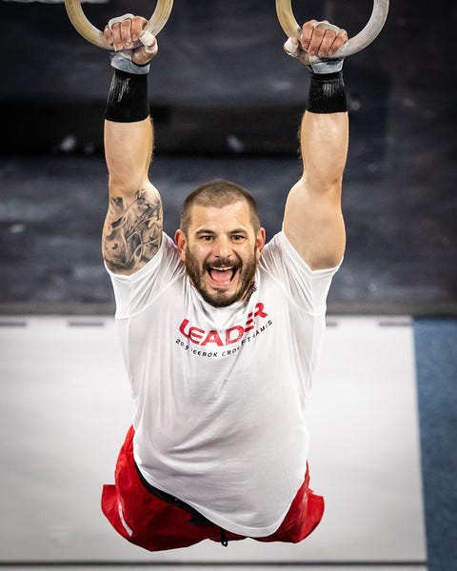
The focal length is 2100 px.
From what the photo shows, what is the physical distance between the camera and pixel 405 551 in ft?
32.0

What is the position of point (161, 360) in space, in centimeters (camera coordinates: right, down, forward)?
(-20, 23, 638)

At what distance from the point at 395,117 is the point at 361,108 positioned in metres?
0.26

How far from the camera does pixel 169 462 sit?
22.1 ft

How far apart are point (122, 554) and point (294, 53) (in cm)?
441

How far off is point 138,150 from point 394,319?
6.22 meters

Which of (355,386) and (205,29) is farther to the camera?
(205,29)

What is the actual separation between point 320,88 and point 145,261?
2.61ft

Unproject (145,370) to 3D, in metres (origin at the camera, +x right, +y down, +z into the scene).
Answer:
(-0.26, 0.26, 6.45)

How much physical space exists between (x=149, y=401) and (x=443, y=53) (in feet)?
28.6

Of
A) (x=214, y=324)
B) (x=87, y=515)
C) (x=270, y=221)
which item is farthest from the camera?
(x=270, y=221)

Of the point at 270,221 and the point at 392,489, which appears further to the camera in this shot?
the point at 270,221

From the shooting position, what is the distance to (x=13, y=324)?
1184 centimetres

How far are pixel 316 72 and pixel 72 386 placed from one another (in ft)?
17.9

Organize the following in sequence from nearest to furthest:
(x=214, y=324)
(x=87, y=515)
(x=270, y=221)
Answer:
(x=214, y=324), (x=87, y=515), (x=270, y=221)

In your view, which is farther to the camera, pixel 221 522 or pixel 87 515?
pixel 87 515

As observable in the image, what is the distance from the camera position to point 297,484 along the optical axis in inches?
271

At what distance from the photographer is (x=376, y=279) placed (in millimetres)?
12555

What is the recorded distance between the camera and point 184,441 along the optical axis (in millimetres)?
6598

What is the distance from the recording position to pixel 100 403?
11.0 m

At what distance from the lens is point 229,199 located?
6.04 metres

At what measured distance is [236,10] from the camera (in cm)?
1537

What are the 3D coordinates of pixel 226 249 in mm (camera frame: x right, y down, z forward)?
(-7, -101, 5953)
